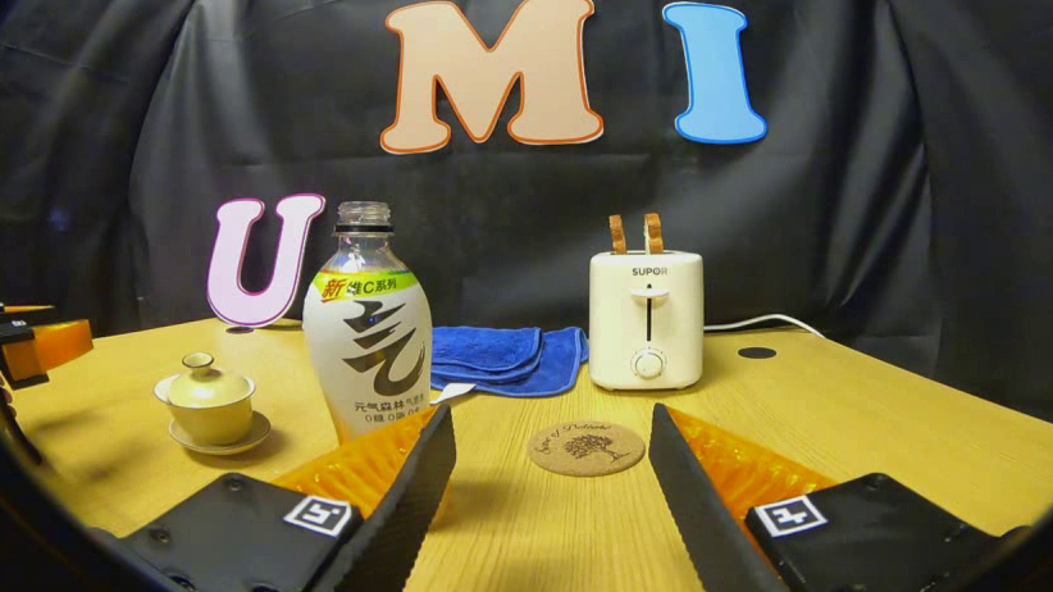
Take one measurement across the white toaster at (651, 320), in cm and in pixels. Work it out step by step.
Actual size ≈ 13.5 cm
Opposite edges: (589, 320), (702, 320)
Size in the image = 702 - 589 = 113 px
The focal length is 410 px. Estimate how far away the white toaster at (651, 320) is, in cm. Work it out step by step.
Depth = focal length · actual size / size in the image = 410 · 13.5 / 113 = 49.0 cm
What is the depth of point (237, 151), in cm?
74.8
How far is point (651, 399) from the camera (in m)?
0.430
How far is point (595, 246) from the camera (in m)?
0.760
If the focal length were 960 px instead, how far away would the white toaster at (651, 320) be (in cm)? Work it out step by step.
Depth = focal length · actual size / size in the image = 960 · 13.5 / 113 = 114.7 cm
